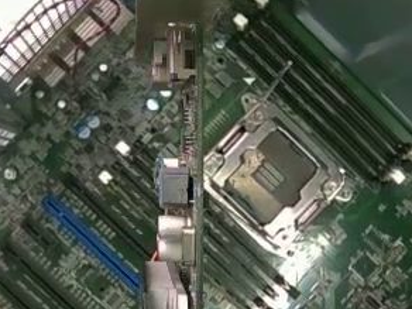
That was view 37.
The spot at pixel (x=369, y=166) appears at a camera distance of 39.7 cm.
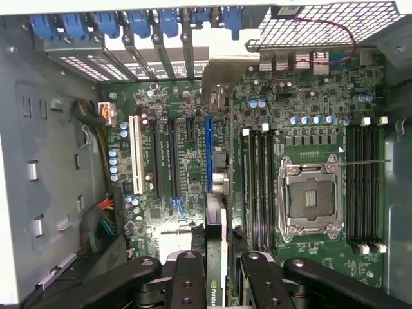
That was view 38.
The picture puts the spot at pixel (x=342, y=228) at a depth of 30.0 cm.
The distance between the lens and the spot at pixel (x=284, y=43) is 24.0 cm.
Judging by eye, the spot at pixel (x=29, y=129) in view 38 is 16.7 cm from the camera.
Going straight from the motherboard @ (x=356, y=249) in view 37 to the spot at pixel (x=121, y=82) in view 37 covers 19.8 cm.
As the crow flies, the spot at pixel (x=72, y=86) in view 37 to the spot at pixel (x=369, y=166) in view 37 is 21.0 cm.
